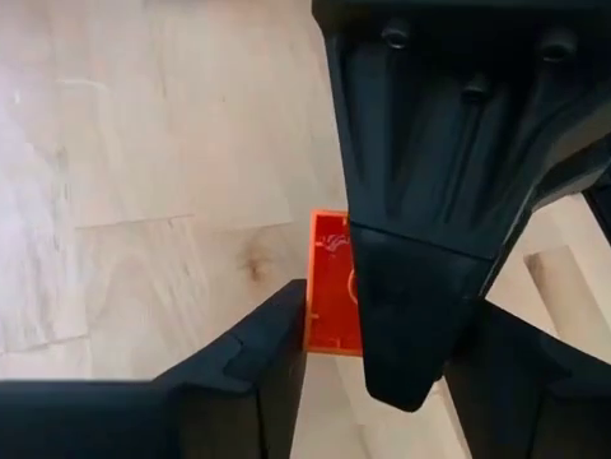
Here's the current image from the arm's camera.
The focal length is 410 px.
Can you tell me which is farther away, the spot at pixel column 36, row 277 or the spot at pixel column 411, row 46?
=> Farther: the spot at pixel column 36, row 277
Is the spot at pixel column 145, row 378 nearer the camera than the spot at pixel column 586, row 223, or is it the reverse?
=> It's the spot at pixel column 145, row 378.
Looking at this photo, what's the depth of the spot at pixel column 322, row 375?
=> 18.1 centimeters from the camera.
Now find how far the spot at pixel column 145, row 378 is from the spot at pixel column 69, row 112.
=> That's roughly 12.2 centimeters.
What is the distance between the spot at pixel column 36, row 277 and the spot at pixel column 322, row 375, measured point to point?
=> The distance is about 12.0 centimeters.
